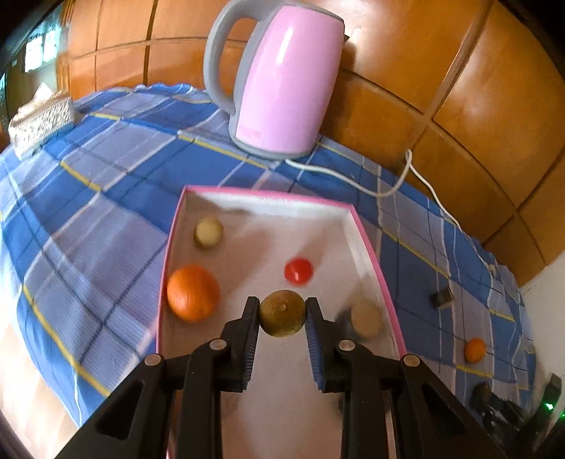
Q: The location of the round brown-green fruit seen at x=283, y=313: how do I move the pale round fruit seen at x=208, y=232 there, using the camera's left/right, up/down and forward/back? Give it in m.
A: 0.062m to the right, 0.044m down, 0.076m back
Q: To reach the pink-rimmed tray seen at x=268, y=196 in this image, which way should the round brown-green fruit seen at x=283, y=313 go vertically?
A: up
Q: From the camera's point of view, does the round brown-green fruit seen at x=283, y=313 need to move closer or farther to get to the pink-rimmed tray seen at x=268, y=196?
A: farther
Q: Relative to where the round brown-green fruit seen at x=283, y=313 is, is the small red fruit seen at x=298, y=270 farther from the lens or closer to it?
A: farther
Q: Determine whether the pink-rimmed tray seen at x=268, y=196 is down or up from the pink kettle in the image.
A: down
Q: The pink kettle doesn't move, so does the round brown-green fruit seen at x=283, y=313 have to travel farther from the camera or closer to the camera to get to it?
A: farther
